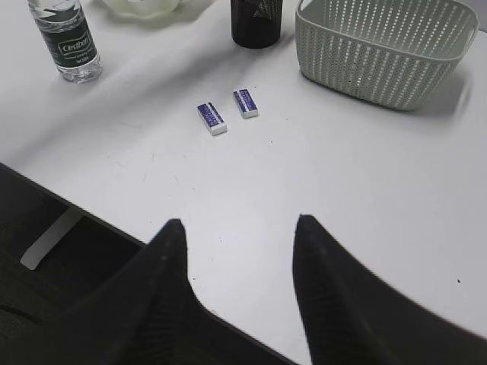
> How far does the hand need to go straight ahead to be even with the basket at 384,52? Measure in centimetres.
33.3 centimetres
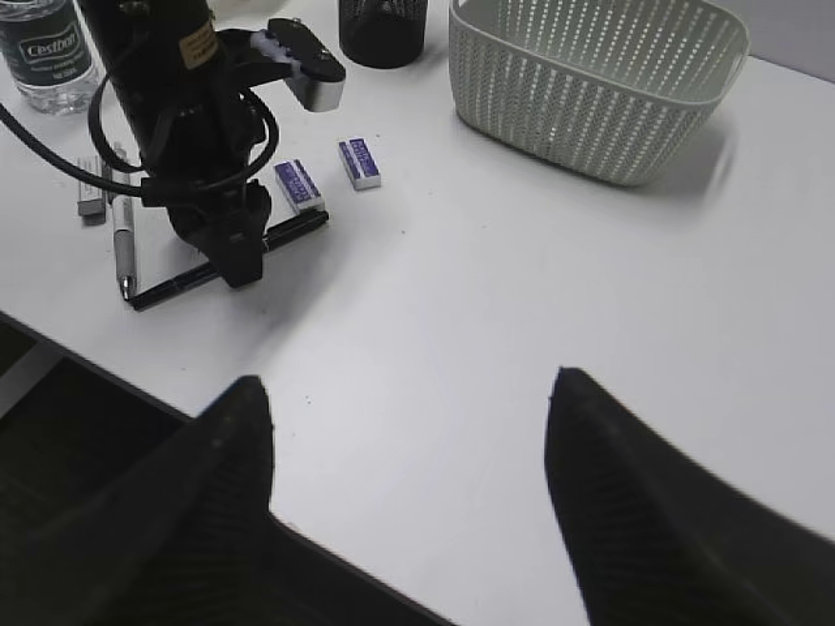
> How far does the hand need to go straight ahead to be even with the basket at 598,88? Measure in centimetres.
34.1 centimetres
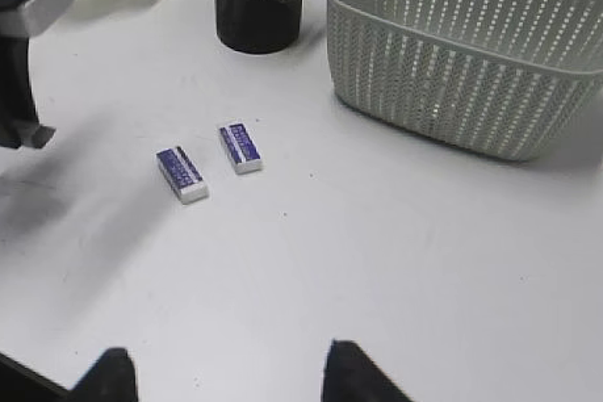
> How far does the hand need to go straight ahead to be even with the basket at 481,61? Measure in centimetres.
33.3 centimetres
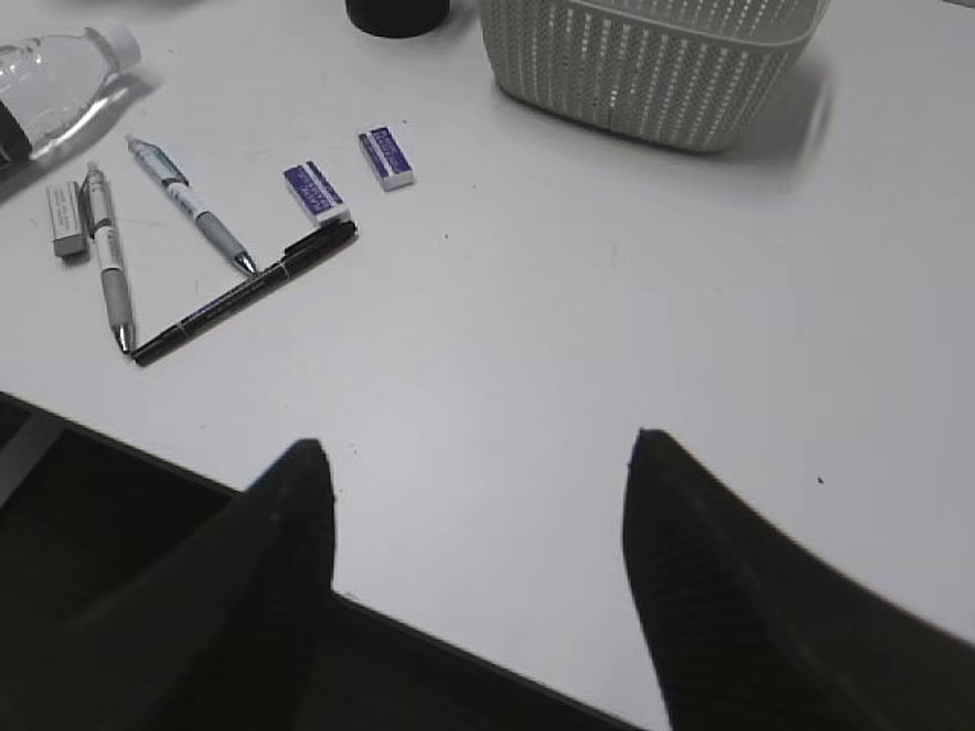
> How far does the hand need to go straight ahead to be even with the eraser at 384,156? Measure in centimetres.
36.7 centimetres
